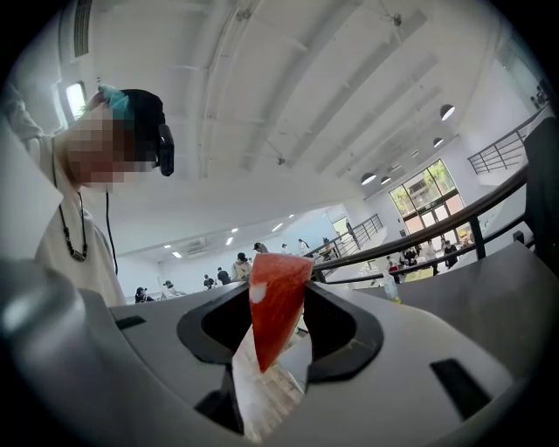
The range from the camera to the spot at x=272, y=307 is 0.09 m.
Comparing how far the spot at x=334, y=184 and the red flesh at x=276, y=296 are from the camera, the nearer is the red flesh at x=276, y=296.
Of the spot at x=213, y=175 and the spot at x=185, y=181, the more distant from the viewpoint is the spot at x=213, y=175.
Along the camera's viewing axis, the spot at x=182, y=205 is 2.31 m out.
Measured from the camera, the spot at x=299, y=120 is 2.69 m away.
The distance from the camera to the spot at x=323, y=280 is 1.39 m.
